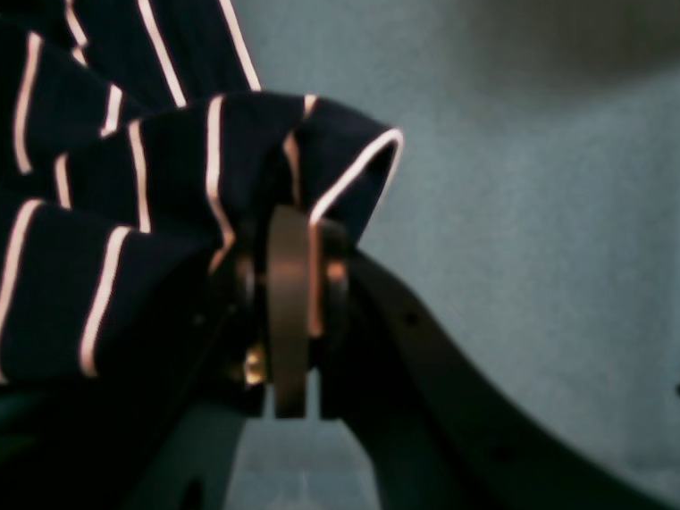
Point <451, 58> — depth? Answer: Approx. 17.2 centimeters.
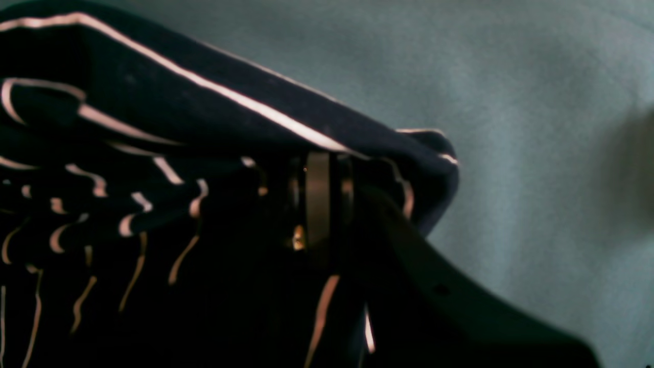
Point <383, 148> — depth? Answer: Approx. 11.5 centimeters.
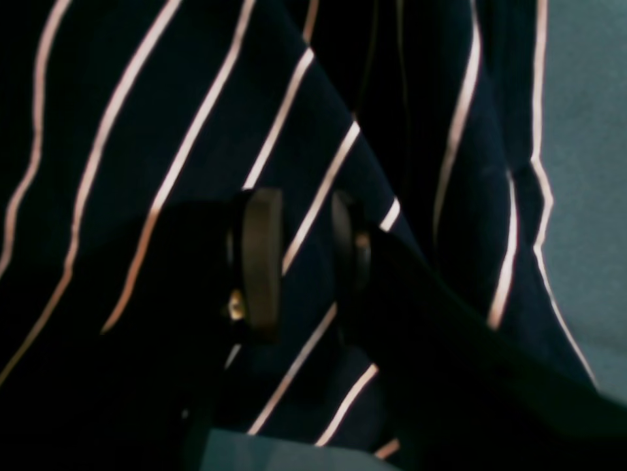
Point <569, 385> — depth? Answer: Approx. 5.2 centimeters.
